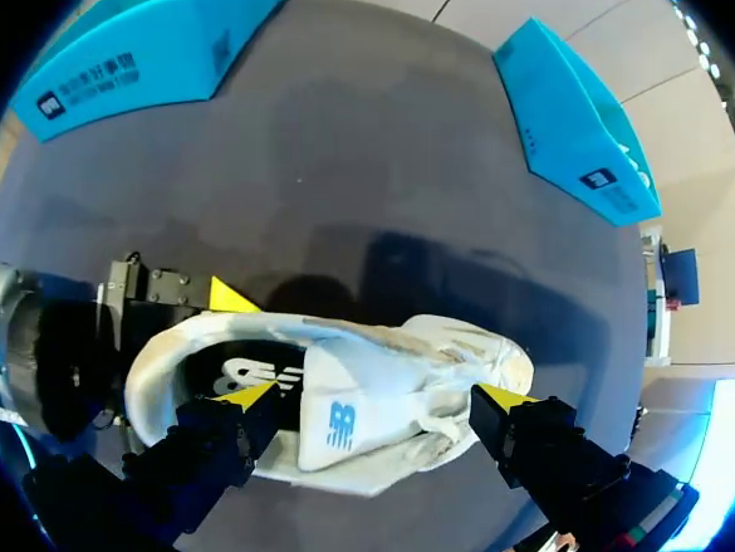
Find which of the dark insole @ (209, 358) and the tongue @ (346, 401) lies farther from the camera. The dark insole.
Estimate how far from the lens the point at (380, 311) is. 21.8 centimeters.
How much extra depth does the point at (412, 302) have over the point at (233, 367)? 8.4 centimeters.
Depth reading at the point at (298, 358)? 15.8 centimeters.
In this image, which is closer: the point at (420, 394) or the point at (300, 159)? The point at (420, 394).
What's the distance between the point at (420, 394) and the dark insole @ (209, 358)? 12.8 centimeters.
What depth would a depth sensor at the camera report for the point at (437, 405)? 13.2 centimeters.
